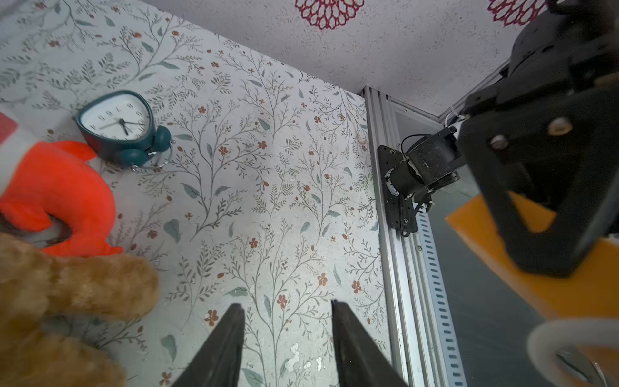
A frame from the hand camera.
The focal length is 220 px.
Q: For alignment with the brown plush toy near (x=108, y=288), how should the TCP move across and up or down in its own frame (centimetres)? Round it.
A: Move 17 cm to the left and 8 cm down.
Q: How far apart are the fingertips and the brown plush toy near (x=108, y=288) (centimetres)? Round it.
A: 21 cm from the fingertips.
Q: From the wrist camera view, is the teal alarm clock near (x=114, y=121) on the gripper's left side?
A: Yes.
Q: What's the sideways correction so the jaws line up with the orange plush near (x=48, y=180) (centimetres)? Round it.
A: Should be 25 cm to the left.
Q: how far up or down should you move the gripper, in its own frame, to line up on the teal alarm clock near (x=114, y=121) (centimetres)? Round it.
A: Move the gripper 4 cm up.
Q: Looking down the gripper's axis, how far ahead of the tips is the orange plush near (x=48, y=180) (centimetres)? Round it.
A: 14 cm or so.
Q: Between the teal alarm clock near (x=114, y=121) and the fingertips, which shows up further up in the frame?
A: The teal alarm clock near (x=114, y=121) is further up in the frame.
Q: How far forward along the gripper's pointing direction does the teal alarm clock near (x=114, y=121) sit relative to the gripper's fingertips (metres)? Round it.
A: About 0.23 m.
